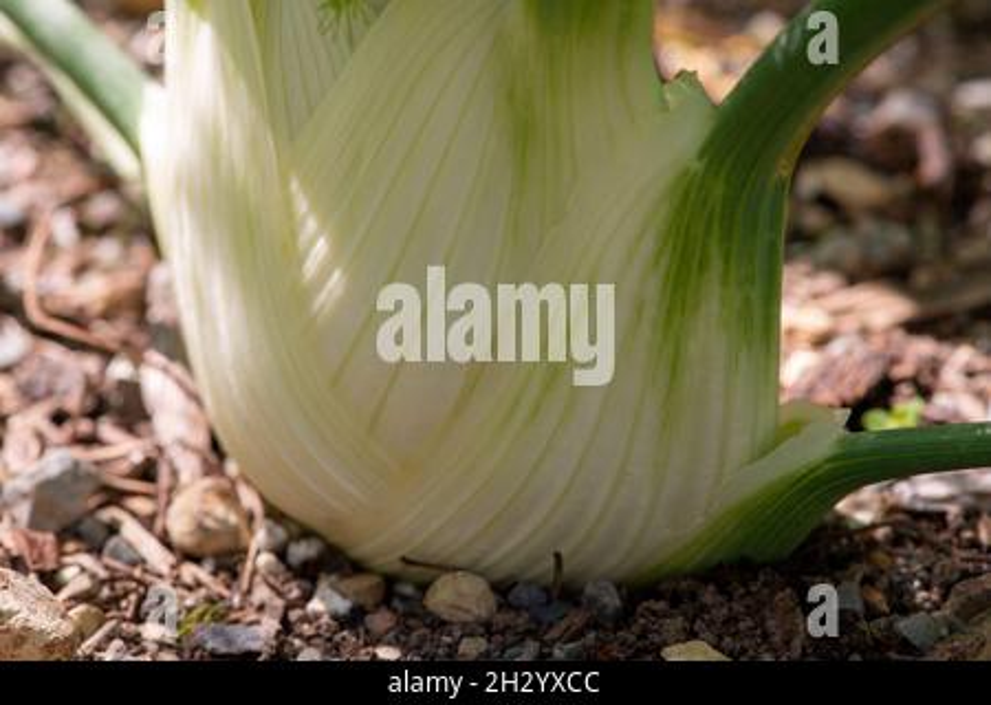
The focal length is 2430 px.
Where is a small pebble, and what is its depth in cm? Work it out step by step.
Location: (208, 518)
Opposite edges: (170, 505), (247, 538)
Apparent size = √((247 − 170)² + (538 − 505)²) = 84 px
True size ≈ 1.4 cm
Distance from the camera = focal length × true size / apparent size = 2430 × 1.4 / 84 = 40.5 cm
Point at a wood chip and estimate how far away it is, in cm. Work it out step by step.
Location: (139, 540)
Opposite edges: (106, 507), (170, 569)
Apparent size = √((170 − 106)² + (569 − 507)²) = 89 px
True size ≈ 1.4 cm
Distance from the camera = focal length × true size / apparent size = 2430 × 1.4 / 89 = 38.2 cm
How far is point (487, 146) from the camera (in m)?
0.354
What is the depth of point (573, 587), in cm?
37.3
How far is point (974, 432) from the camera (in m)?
0.345
